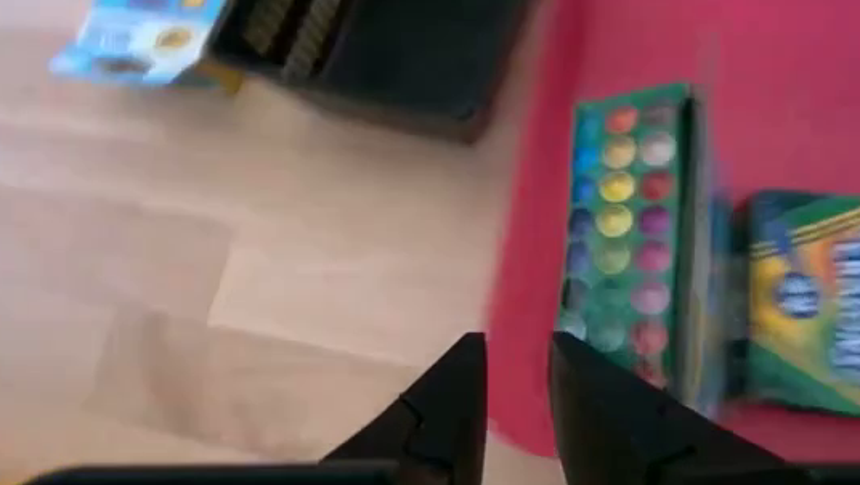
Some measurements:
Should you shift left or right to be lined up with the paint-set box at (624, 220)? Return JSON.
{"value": "right"}
